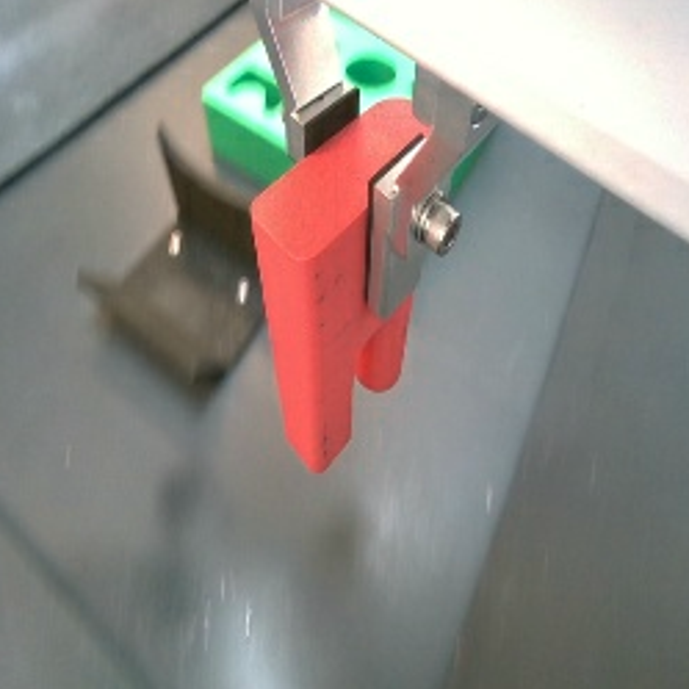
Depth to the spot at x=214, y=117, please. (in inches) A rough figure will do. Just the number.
16
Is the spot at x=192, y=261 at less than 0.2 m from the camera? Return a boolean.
false
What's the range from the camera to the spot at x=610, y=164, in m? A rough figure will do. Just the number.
0.06
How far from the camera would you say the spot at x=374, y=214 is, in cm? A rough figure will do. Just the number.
12
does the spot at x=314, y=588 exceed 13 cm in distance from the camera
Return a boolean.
true
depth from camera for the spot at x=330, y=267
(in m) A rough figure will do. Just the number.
0.12
